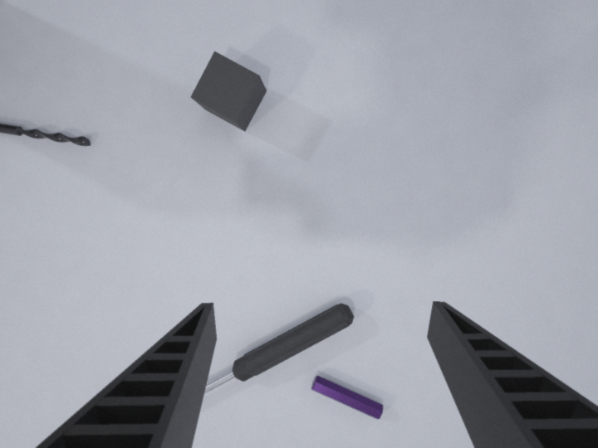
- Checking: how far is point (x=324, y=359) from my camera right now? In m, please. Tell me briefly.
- The depth is 0.232 m.
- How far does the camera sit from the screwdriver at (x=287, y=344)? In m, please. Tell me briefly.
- It's 0.219 m away.
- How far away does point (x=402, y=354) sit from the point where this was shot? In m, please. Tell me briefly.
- It's 0.230 m away.
